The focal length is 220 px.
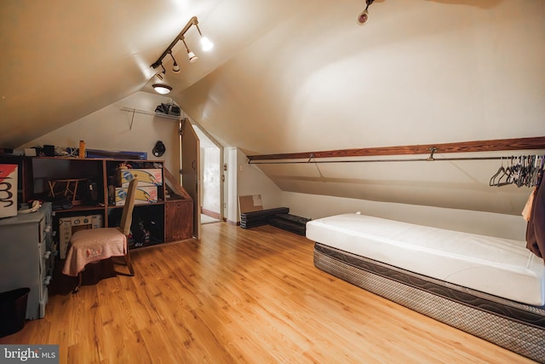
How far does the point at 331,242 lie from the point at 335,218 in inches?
19.1

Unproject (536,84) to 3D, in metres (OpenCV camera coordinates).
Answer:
(1.83, -0.67, 1.50)

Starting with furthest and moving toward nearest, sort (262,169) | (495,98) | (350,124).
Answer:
(262,169) > (350,124) > (495,98)

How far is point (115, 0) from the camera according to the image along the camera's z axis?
864 mm

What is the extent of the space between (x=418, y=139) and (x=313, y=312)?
2.04 metres

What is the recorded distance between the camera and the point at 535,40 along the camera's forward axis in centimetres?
134

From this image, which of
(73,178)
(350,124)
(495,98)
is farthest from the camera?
(73,178)

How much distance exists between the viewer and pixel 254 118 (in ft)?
11.1

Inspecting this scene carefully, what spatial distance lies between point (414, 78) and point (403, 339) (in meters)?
2.09

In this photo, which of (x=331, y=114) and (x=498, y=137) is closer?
(x=498, y=137)

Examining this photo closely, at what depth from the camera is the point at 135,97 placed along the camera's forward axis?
374 centimetres

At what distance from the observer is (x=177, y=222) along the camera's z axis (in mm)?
3613

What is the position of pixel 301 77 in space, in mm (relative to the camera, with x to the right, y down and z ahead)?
(317, -1131, 2344)

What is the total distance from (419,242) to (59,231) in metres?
4.31

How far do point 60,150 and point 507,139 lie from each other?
4908mm

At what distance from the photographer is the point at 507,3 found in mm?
1259

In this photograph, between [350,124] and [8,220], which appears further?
[350,124]

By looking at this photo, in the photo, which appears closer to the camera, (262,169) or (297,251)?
(297,251)

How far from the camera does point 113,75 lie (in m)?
1.85

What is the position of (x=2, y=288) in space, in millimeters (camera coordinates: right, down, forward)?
(-2031, 800, 1631)

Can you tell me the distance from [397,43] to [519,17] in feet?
2.10

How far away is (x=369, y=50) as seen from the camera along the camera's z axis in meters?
1.82

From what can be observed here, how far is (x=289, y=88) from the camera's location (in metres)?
2.55
